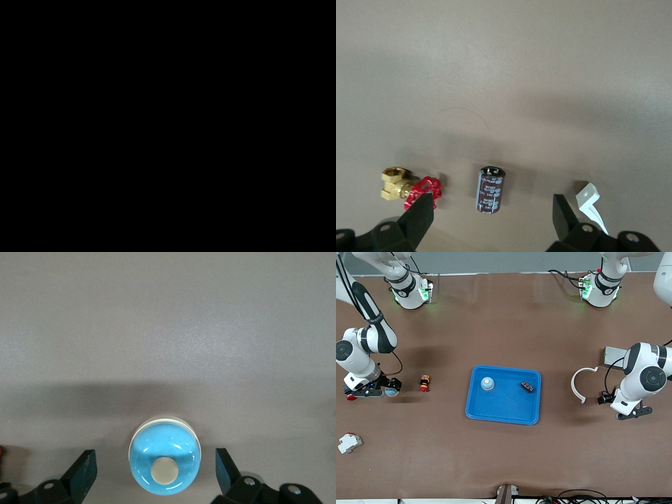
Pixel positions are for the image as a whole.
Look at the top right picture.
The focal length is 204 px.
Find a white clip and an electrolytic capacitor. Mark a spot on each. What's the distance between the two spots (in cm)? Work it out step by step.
White clip: pixel (588, 196), depth ≈ 21.6 cm
Electrolytic capacitor: pixel (489, 191), depth ≈ 22.3 cm
Offset across the image ≈ 10.6 cm
Depth offset = 22.3 - 21.6 = 0.7 cm
Distance = sqrt(offset across the image^2 + depth offset^2) = sqrt(10.6^2 + 0.7^2) = 10.6 cm
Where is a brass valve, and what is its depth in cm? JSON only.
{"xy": [395, 183], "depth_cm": 24.5}
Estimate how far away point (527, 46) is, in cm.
21.4
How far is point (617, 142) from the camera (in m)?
0.221
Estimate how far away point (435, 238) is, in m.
0.282
